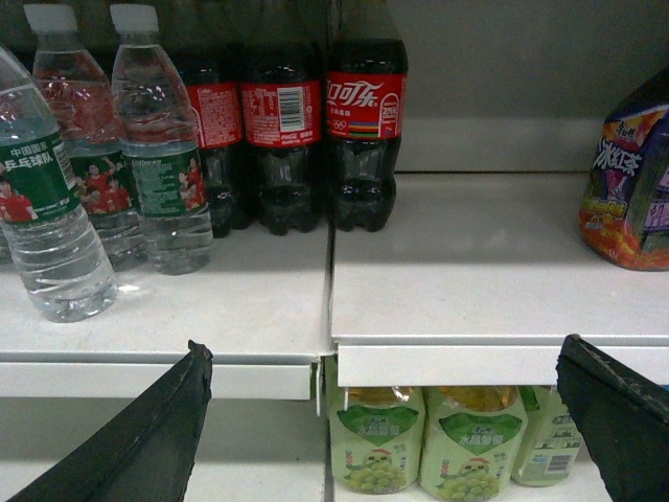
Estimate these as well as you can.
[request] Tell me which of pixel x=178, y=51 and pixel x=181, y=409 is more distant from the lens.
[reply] Pixel x=178, y=51
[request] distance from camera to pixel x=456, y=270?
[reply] 38.2 cm
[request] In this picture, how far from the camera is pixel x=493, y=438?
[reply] 38.2 cm
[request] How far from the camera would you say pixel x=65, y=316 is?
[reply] 33.1 cm
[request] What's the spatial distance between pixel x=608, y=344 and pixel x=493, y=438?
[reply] 13.8 cm
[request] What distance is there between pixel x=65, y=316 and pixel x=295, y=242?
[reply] 21.5 cm
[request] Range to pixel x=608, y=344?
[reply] 30.8 cm
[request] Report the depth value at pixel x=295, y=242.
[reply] 44.6 cm
